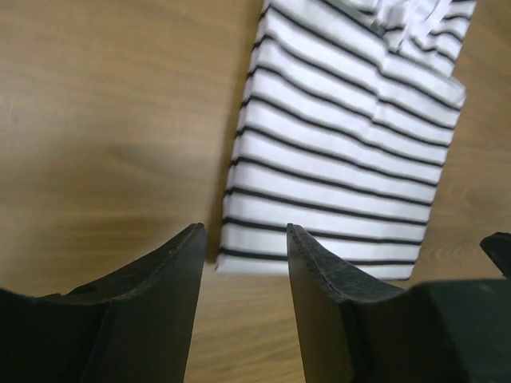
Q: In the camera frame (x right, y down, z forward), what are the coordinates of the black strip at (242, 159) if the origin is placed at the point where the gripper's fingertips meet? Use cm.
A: (-0.3, -3.8, 3.8)
